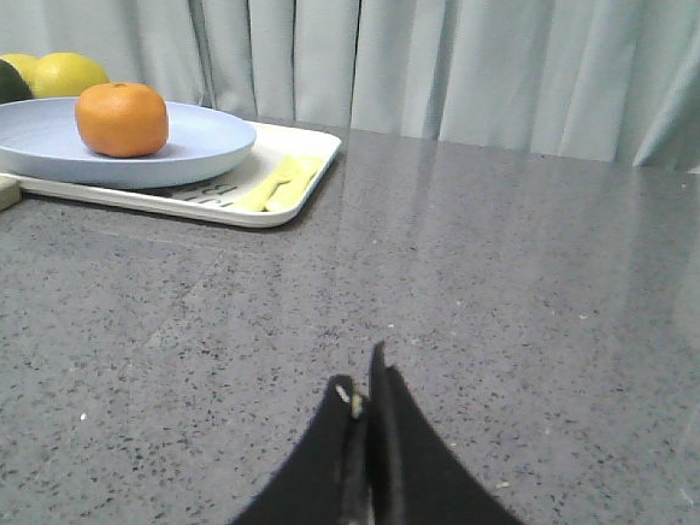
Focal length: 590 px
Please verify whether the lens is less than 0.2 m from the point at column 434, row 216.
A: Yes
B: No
B
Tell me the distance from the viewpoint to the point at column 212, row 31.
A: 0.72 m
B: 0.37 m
A
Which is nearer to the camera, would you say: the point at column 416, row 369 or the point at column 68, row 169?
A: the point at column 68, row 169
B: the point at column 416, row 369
B
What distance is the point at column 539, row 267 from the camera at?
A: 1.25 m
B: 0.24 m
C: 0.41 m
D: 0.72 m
C
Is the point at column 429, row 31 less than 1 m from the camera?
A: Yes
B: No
A
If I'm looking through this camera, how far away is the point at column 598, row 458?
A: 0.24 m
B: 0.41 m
A
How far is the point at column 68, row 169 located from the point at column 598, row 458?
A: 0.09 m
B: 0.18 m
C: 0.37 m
C
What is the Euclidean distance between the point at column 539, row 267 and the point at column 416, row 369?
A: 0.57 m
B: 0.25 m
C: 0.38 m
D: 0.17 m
D
